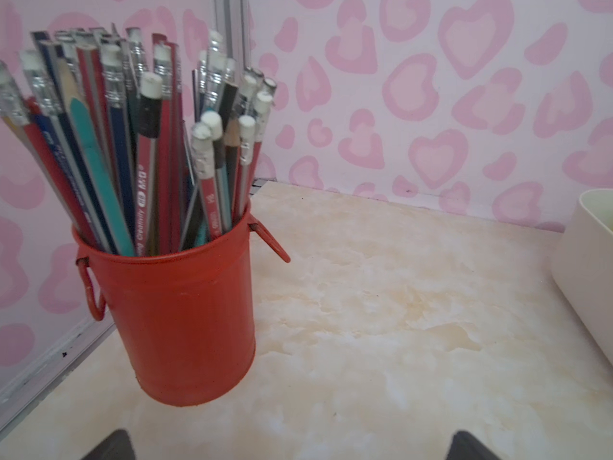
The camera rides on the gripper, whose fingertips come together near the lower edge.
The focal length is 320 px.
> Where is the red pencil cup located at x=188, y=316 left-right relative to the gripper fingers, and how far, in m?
left 0.055 m
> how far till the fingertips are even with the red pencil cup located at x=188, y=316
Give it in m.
0.082 m
